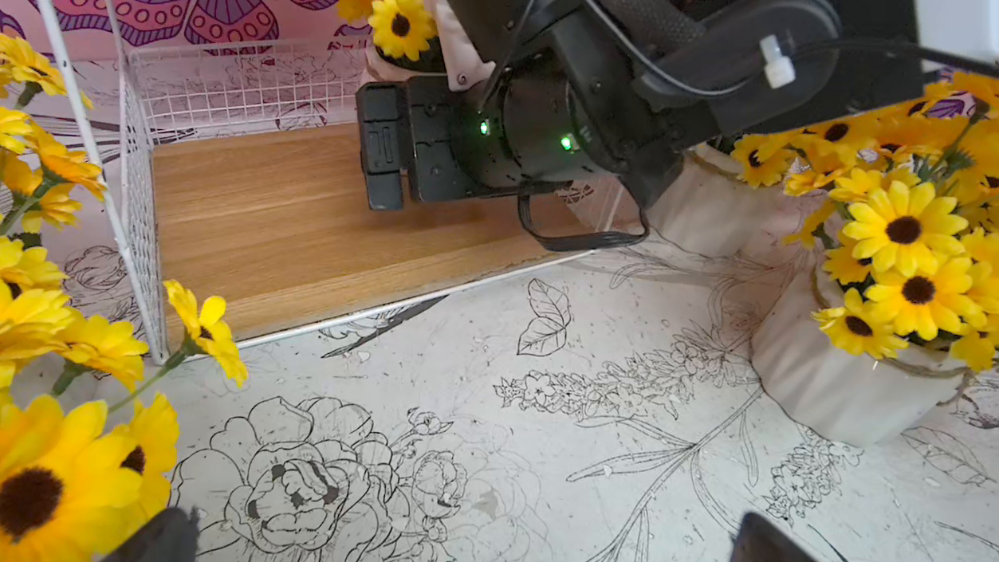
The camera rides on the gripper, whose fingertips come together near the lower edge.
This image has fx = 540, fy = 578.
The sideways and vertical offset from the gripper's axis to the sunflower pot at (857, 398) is 21.3 cm right and 11.5 cm down.
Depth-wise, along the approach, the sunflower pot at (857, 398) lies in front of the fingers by 15.8 cm.
